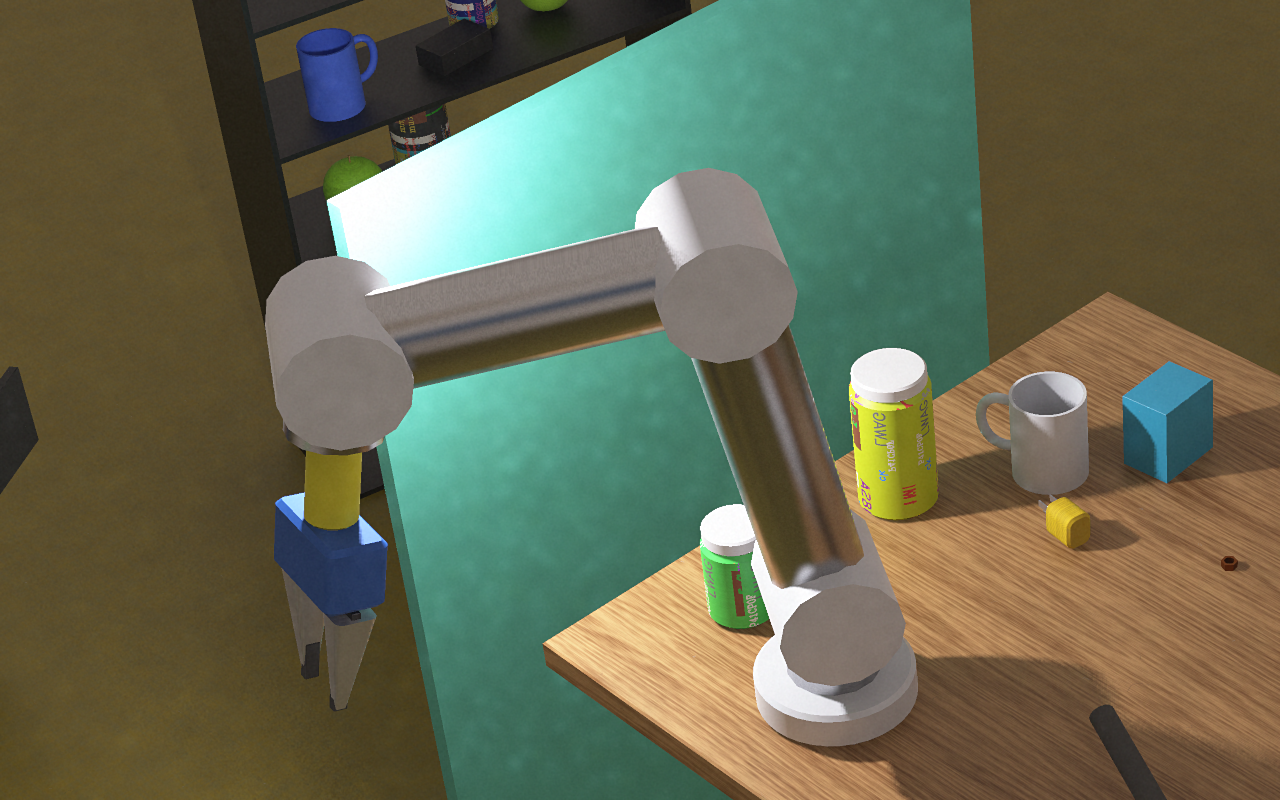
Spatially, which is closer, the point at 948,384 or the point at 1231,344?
the point at 948,384

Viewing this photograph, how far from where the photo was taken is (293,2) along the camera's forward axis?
3726 millimetres

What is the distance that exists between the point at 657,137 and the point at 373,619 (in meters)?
0.623

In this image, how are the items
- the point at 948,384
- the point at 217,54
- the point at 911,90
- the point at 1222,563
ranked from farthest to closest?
the point at 217,54
the point at 948,384
the point at 911,90
the point at 1222,563

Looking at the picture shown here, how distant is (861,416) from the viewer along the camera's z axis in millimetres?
2751

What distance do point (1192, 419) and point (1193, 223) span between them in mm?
1659

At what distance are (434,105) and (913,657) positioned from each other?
1.469 metres

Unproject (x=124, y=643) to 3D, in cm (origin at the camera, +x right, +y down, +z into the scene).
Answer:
(-66.2, 31.3, 389.8)

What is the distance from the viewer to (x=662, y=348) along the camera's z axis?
2960 millimetres

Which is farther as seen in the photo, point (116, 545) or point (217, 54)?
point (116, 545)

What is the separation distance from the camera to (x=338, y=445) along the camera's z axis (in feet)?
7.745

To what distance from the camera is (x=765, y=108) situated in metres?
2.921

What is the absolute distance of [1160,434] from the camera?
109.61 inches

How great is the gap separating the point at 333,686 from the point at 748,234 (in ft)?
1.719

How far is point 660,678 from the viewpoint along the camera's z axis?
8.753 feet

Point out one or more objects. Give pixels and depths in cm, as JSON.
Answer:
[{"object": "mug", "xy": [1043, 431], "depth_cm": 277.6}, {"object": "jar", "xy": [731, 569], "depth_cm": 266.3}]

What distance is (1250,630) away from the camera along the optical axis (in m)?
2.633

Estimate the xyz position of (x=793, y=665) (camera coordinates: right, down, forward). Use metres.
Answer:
(0.128, 0.221, 2.521)
